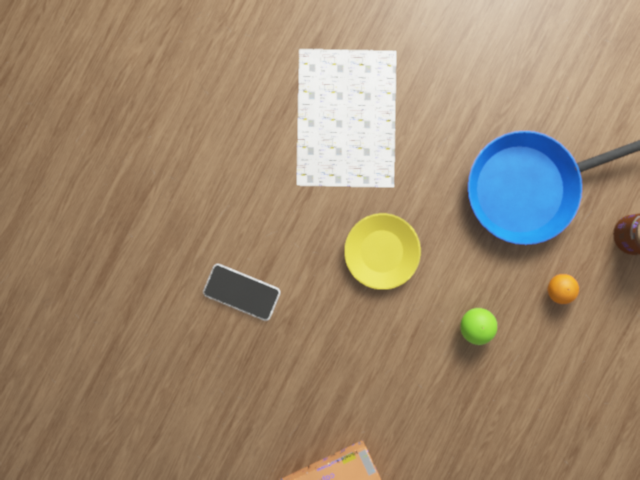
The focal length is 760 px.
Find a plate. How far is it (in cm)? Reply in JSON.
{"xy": [382, 251], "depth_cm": 163.9}
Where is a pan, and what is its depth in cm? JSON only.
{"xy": [530, 185], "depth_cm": 164.5}
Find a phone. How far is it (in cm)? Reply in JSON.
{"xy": [241, 292], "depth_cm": 163.1}
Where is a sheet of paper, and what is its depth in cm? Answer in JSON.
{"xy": [346, 118], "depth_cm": 165.3}
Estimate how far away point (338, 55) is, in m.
1.657
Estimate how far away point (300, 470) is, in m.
1.620
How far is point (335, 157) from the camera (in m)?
1.650
